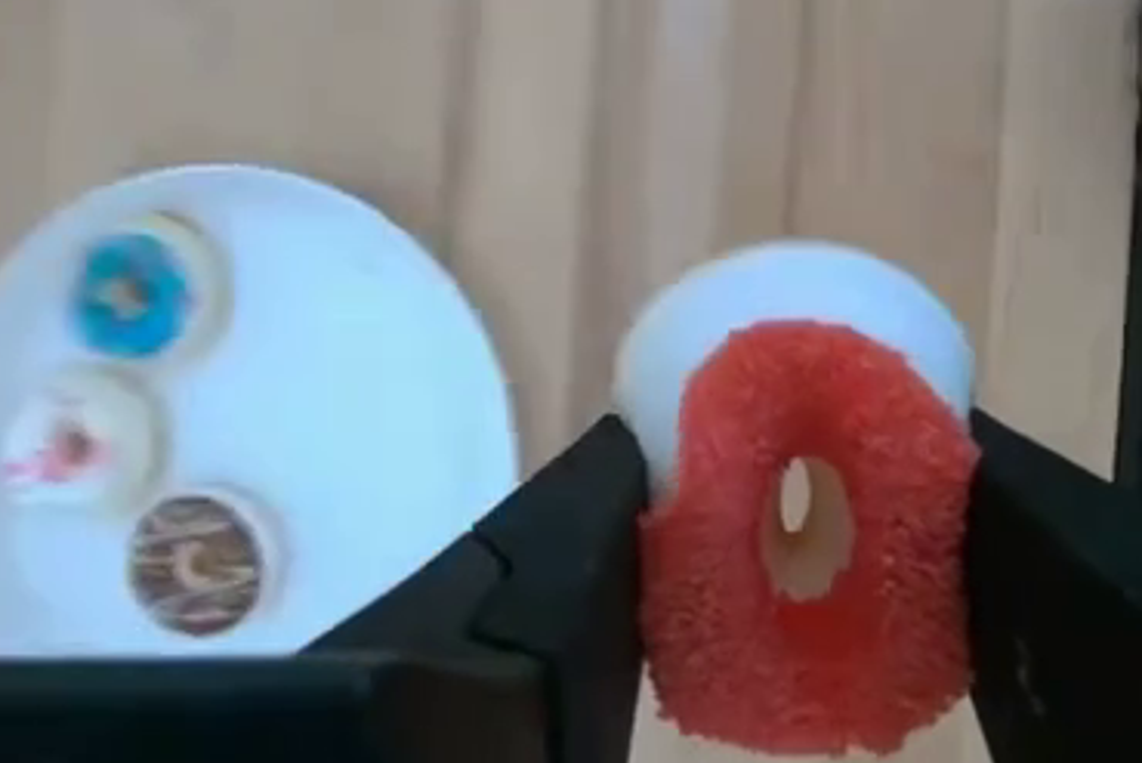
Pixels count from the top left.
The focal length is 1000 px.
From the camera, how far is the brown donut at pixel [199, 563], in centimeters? ~33.5 cm
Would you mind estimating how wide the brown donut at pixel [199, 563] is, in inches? ~1.7 in
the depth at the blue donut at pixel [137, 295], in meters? ~0.336 m
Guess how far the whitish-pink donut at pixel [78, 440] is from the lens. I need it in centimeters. ~33.6 cm
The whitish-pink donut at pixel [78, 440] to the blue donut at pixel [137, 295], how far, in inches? ~2.1 in
